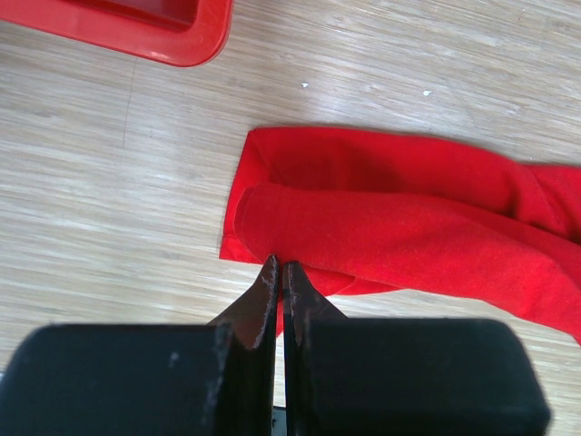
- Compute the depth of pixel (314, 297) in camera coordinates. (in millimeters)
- Approx. 97 millimeters.
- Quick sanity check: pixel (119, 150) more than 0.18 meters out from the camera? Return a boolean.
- True
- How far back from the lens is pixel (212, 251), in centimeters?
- Approx. 27.9 centimeters.
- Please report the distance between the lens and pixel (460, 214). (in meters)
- Approx. 0.256 meters.
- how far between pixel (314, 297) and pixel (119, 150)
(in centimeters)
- Approx. 20.5 centimeters.
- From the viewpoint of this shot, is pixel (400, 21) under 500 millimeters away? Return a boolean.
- True
